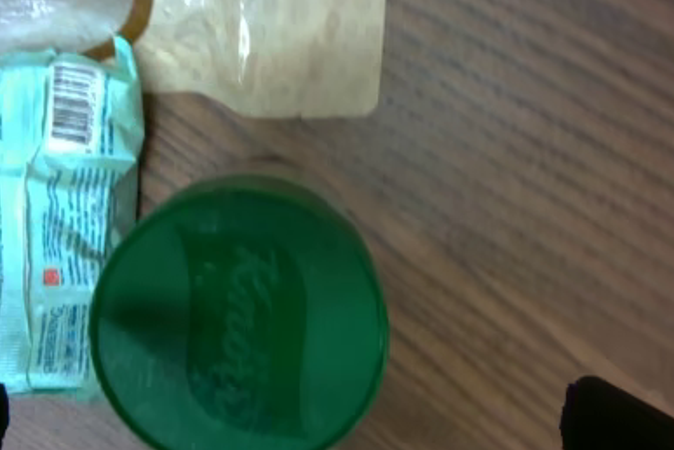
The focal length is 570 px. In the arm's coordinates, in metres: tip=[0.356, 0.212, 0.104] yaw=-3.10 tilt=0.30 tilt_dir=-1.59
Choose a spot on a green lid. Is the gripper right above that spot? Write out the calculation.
Green lid: at (239, 321)
Spot straight below the gripper: (292, 341)
Error right in the picture ≈ -0.012 m
Error up in the picture ≈ 0.004 m
Picture right, in the arm's axes = (cos(yaw), sin(yaw)) = (cos(-3.10), sin(-3.10)) = (-0.999, -0.042)
Picture up, in the arm's axes = (-sin(yaw), cos(yaw)) = (0.042, -0.999)
Move = error right * picture right + error up * picture up = -0.012 * (-0.999, -0.042) + 0.004 * (0.042, -0.999) = (0.012, -0.003) m
Goal = tip + move = (0.356, 0.212) + (0.012, -0.003) = (0.368, 0.209) m
Length of the move = sqrt(0.012^2 + (-0.003)^2) = 0.012 m
Lined up (within 0.02 m)? 0.012 < 0.02, so yes
